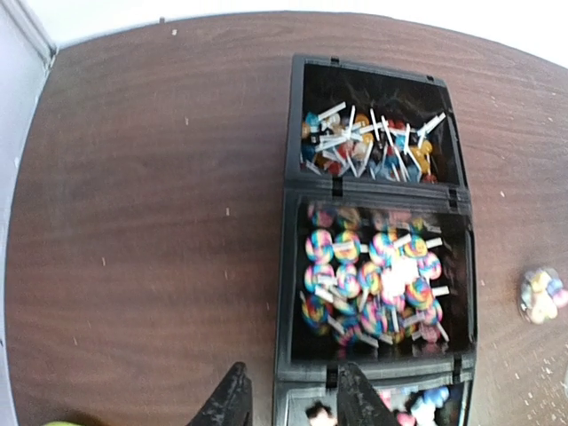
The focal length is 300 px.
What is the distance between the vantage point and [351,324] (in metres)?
0.226

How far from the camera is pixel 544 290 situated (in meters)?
0.232

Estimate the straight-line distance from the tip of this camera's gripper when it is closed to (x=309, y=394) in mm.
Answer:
81

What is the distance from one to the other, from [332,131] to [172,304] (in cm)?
21.7

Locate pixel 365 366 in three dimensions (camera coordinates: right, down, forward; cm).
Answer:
(4.5, 8.8, 16.5)

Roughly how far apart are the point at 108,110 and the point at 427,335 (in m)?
0.409

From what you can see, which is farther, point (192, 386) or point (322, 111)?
point (322, 111)

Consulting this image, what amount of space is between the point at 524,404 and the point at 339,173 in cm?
34.2

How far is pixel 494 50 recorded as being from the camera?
0.371m

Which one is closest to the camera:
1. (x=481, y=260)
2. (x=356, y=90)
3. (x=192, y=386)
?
(x=192, y=386)

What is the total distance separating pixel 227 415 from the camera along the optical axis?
63 mm

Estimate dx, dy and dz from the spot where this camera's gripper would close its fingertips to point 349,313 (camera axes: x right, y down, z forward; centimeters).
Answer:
(4.5, 2.0, 13.4)

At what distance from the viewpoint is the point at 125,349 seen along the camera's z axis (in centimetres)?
22.6

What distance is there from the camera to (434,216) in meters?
0.206

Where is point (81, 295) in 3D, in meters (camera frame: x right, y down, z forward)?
(-0.203, 0.071, 0.234)

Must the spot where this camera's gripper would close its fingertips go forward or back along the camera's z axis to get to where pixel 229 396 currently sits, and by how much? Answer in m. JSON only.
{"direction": "back", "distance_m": 0.023}

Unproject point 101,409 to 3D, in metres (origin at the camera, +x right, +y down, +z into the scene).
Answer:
(-0.181, 0.178, 0.206)

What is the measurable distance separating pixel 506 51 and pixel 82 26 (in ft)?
2.333

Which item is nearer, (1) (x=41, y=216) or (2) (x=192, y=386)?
(2) (x=192, y=386)

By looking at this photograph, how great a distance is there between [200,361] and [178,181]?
0.166m

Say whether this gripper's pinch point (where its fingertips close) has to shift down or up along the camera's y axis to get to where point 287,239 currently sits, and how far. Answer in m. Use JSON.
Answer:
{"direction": "up", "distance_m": 0.042}

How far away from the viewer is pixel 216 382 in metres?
0.225

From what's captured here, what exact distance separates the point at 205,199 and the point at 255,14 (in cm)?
27.6

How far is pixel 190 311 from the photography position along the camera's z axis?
0.240 metres

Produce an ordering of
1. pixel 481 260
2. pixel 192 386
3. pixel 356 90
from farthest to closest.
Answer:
1. pixel 481 260
2. pixel 356 90
3. pixel 192 386

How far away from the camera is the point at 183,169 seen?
0.897ft

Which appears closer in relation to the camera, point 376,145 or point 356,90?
point 356,90
